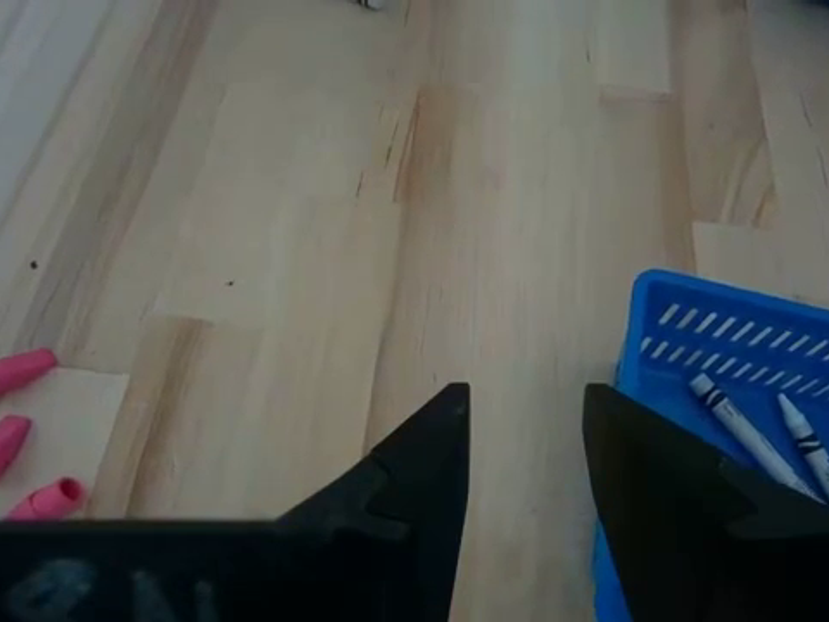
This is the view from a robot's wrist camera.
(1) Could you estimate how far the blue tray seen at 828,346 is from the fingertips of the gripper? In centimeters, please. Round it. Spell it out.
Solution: fifteen centimetres
